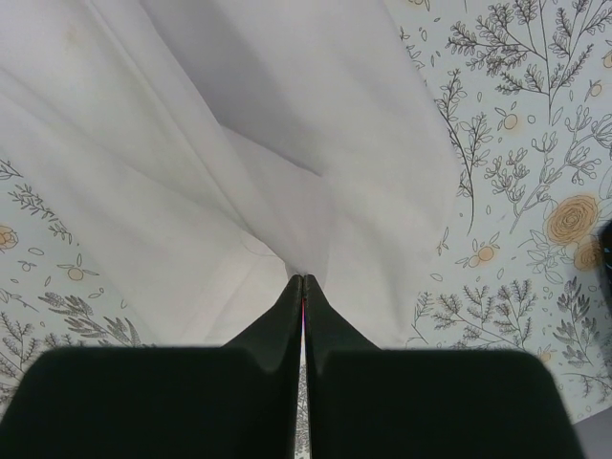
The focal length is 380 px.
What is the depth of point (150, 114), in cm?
19.2
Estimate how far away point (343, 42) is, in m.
0.193
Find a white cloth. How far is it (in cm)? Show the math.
Location: (213, 141)
Edge pixels: (23, 173), (457, 173)
Apparent size = 457 - 23 = 434 px
True size: about 25.2 cm
Distance from the camera = focal length * true size / apparent size = 380 * 25.2 / 434 = 22.1 cm
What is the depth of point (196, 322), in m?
0.257
